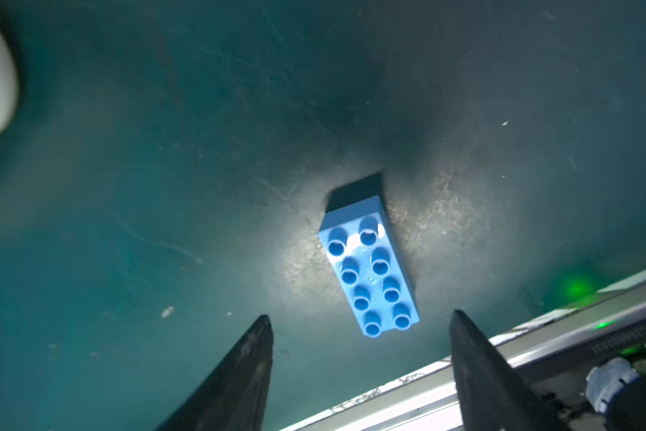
Along its longest axis, the blue brick at (357, 240) measures 0.067 m.
The real width of the blue brick at (357, 240) is roughly 0.032 m.
In this image, the depth of the blue brick at (357, 240) is roughly 0.125 m.
